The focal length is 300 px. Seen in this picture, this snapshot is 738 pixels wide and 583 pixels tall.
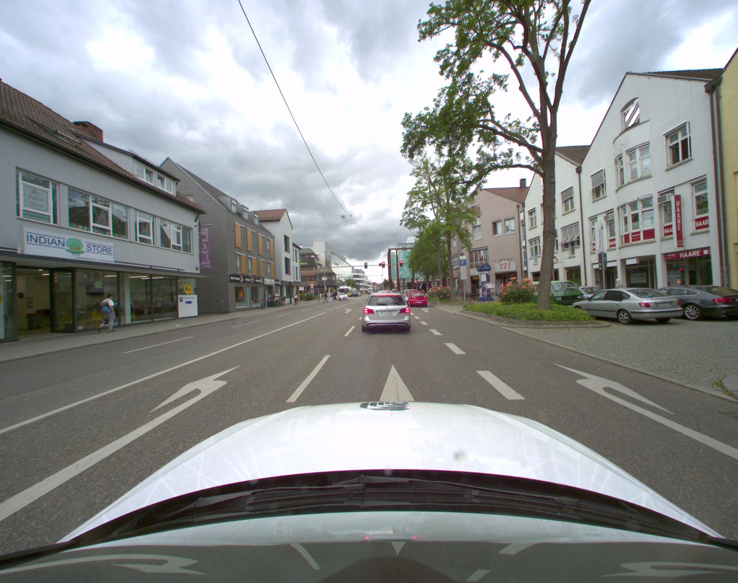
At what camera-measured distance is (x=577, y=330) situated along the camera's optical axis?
33.2 ft

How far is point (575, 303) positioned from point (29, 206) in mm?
24318

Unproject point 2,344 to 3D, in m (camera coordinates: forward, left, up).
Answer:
(11.20, 13.16, -1.88)

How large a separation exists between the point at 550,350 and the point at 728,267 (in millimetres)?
15889

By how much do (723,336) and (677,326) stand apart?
2107mm

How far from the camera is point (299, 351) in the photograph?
7584 millimetres

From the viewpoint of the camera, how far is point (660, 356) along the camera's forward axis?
241 inches

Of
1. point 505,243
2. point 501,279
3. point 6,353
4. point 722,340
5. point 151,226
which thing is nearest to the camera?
point 722,340

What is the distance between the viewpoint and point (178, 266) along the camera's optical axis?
20677mm

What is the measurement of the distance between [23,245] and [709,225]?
31.8 meters

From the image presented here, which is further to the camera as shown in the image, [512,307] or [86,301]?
[86,301]

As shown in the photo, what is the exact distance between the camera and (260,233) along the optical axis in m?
33.9

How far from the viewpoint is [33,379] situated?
595 centimetres

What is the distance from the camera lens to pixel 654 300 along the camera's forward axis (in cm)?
1065

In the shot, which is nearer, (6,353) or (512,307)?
(6,353)

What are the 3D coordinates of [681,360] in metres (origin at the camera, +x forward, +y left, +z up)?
(5.67, -6.22, -1.35)

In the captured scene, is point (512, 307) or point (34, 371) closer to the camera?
point (34, 371)

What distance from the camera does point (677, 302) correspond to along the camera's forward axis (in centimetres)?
1063

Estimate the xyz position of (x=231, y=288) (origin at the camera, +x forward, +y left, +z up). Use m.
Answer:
(27.20, 12.32, 0.24)

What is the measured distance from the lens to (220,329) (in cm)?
1402

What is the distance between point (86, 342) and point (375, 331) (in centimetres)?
1039

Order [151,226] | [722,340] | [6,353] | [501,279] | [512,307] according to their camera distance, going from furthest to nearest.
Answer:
[501,279]
[151,226]
[512,307]
[6,353]
[722,340]

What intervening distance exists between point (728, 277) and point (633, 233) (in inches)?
240
